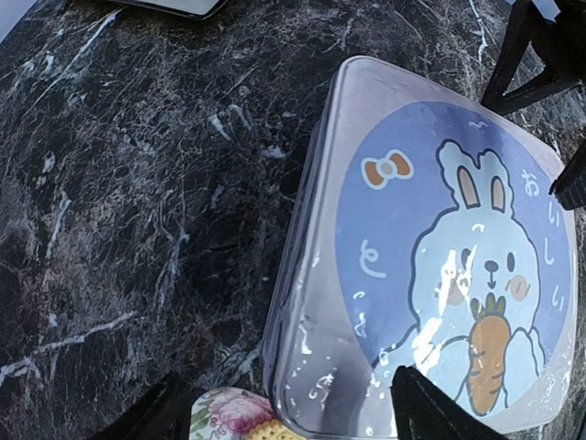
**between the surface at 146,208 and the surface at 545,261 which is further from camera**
The surface at 146,208.

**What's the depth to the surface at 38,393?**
14.3cm.

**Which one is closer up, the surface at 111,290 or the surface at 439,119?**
The surface at 439,119.

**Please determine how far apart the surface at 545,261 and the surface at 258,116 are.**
20.1cm.

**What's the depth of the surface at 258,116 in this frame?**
20.4cm.

